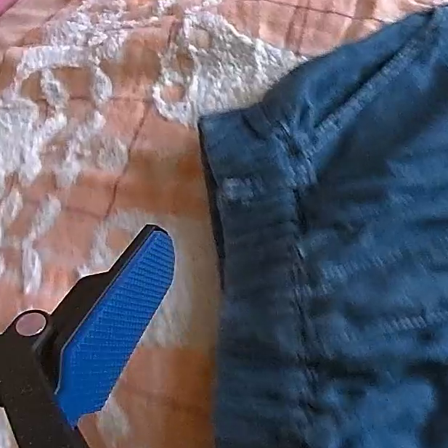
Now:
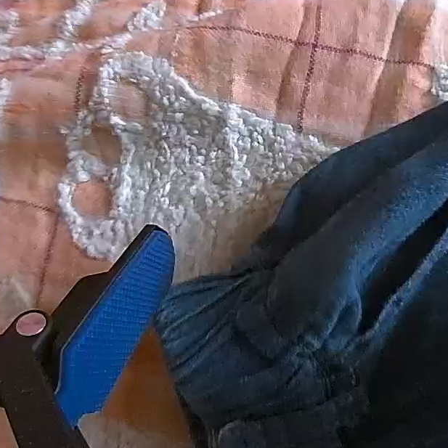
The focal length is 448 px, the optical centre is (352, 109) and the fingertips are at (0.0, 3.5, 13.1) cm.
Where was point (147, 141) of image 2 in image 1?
[209, 61]
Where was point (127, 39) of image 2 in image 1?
[199, 8]
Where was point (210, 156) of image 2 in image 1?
[245, 68]
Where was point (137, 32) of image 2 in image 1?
[205, 5]
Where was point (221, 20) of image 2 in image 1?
out of view
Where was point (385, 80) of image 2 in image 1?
[351, 28]
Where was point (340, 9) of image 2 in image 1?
out of view
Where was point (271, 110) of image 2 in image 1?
[281, 43]
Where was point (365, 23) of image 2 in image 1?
out of view
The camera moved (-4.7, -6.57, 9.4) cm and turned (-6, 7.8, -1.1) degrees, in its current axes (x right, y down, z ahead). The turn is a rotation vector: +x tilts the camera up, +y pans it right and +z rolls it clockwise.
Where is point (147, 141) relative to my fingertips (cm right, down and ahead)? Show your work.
In image 1: (209, 61)
Lens distortion: noticeable, but triangulation still works here
Without the rotation = (209, 61) rotated by (6, -7.8, 1.1) degrees = (136, 5)
Shift in y = 5 - 141 = -136 px
Pixels from centre = 5 - 109 = -104 px
Depth = (focal length * move down - pixels from centre * move ahead) / shift = (448 * (-6.57) - (-104) * 9.4) / (-136) = (-2943.36 - (-977.6)) / (-136) = -1965.76 / (-136) = 14.5 cm
Right of the camera ≈ -7.1 cm
Down from the camera ≈ 1.1 cm
From the fingertips = (right, down, depth) - fingertips = (-7.1, 1.1, 14.5) - (0.0, 3.5, 13.1) = (-7.1, -2.4, 1.4) cm
If I closed now, would that point be between the fingertips? no
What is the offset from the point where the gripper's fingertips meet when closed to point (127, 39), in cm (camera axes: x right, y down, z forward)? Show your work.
In image 1: (199, 8)
Lens distortion: too large to triangulate
Depth by eye ≈ 14.0 cm
Right of the camera ≈ -7.8 cm
Down from the camera ≈ -2.4 cm
From the fingertips = (right, down, depth) - fingertips = (-7.8, -2.4, 14.0) - (0.0, 3.5, 13.1) = (-7.8, -5.9, 0.9) cm
If I closed now, would that point be between the fingertips? no
